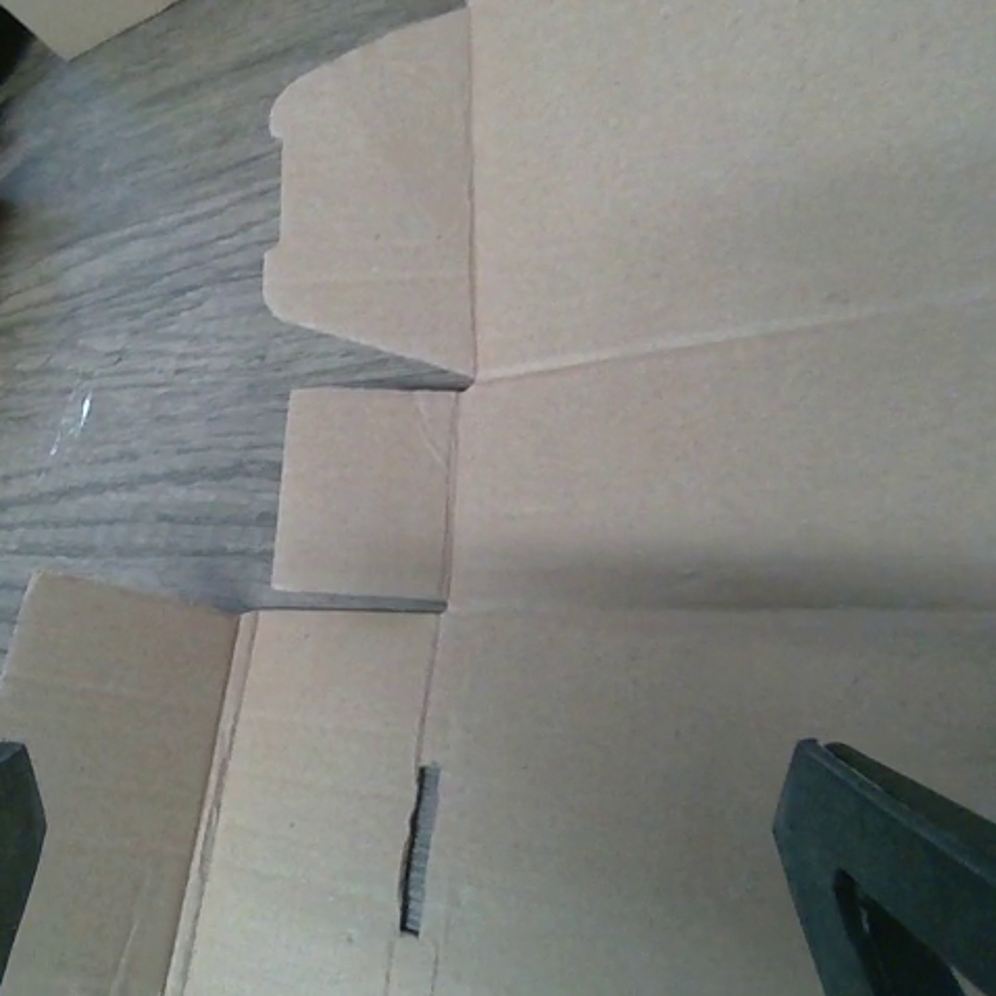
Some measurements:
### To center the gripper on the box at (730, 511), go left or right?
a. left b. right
b

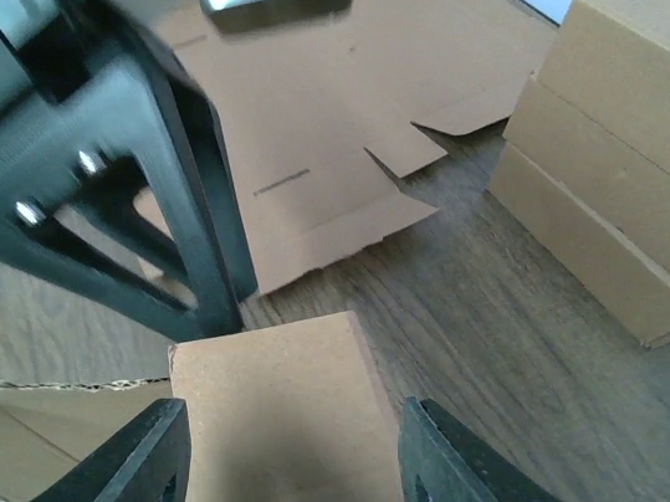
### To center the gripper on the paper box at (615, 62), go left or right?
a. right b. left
a

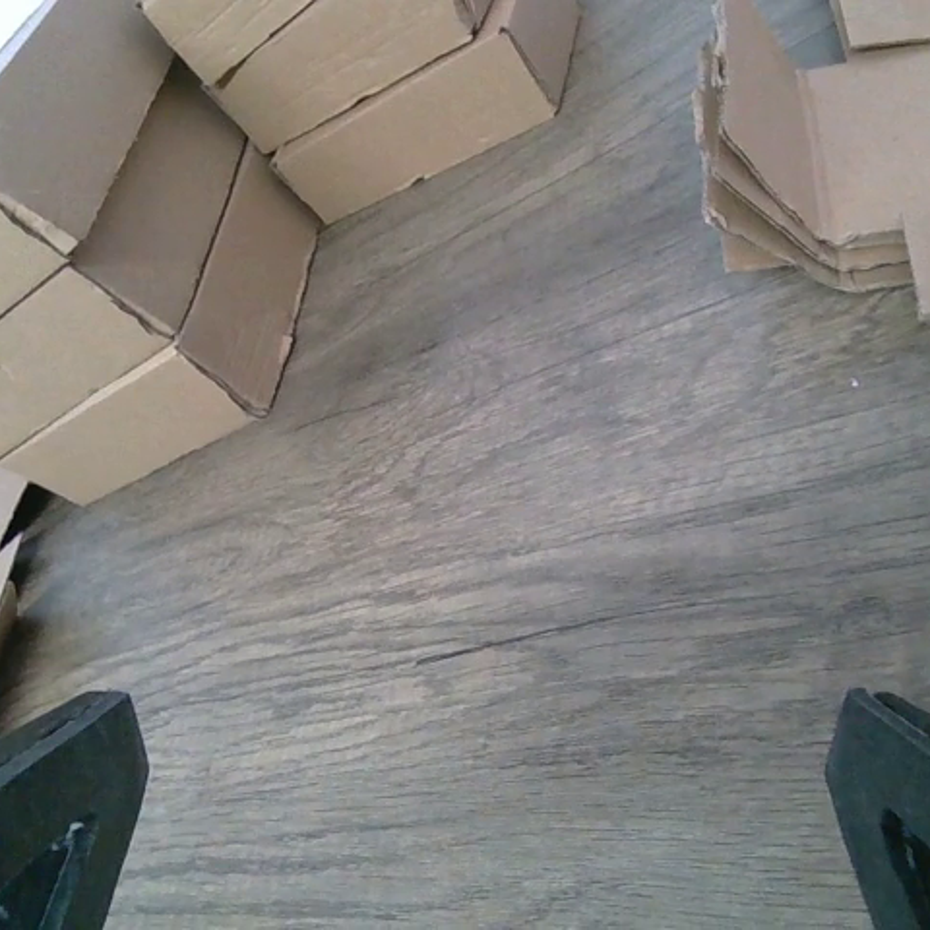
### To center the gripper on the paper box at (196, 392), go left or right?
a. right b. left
b

